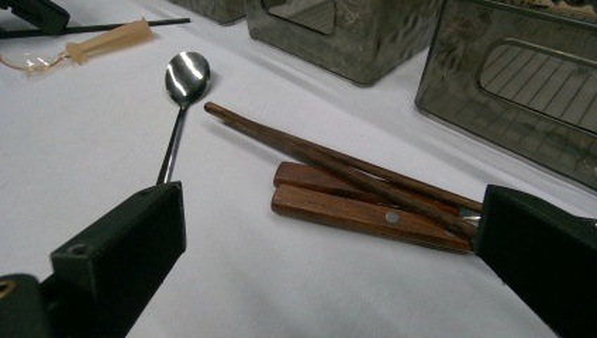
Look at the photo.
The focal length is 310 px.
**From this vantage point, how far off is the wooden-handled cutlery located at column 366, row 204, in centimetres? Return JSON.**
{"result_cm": 15.5}

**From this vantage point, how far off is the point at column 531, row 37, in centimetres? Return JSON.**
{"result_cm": 14.6}

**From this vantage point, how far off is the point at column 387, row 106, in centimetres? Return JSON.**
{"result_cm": 22.2}

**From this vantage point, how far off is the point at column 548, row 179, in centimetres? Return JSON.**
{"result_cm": 17.1}

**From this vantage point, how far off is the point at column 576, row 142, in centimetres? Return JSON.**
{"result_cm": 15.6}

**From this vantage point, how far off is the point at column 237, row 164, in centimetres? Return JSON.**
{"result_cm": 19.1}

